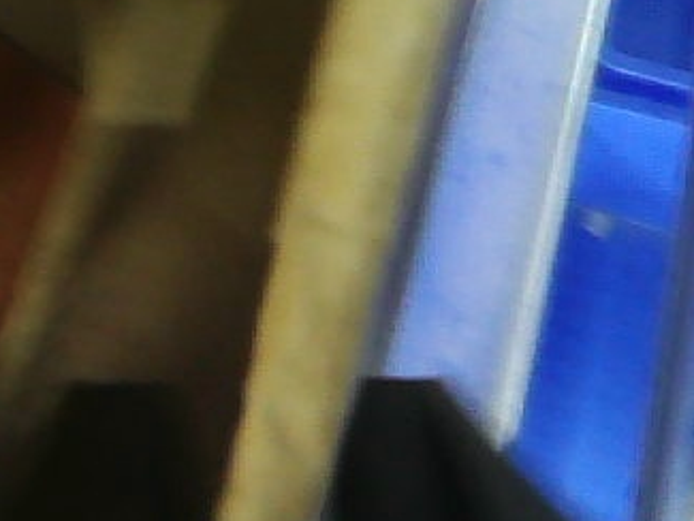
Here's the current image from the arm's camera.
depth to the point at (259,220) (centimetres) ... 19
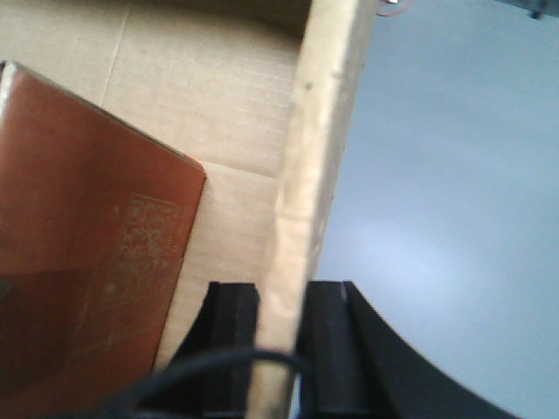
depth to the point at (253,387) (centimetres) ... 8
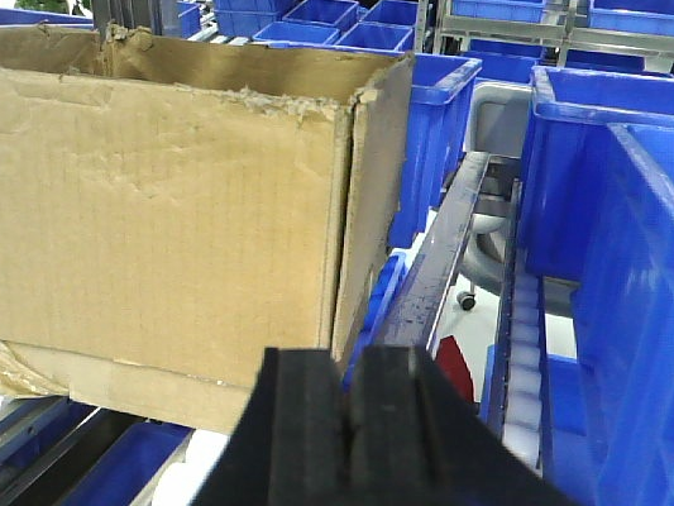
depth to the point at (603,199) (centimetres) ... 52
